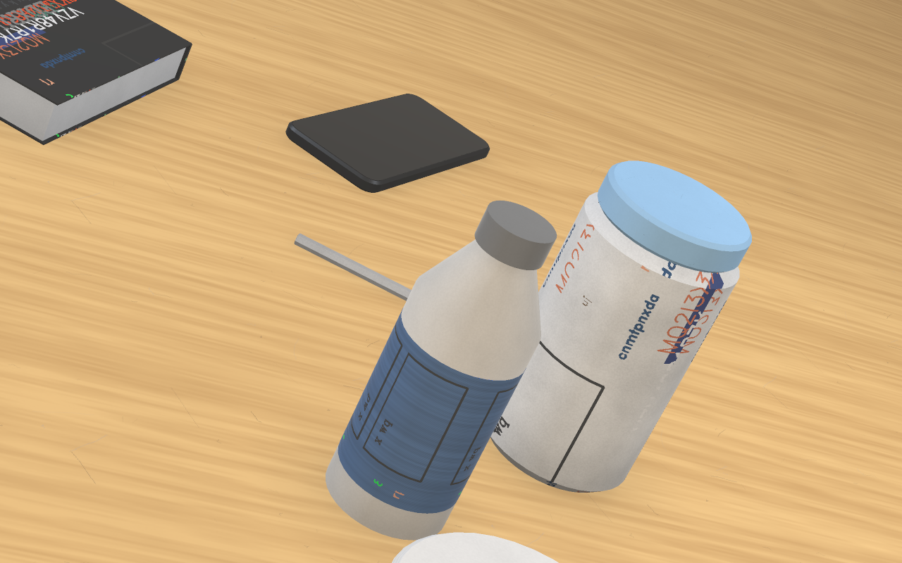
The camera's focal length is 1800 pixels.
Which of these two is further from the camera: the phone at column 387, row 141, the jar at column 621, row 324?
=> the phone
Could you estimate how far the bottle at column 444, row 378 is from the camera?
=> 71.3 centimetres
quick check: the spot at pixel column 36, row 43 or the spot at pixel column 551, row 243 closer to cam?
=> the spot at pixel column 551, row 243
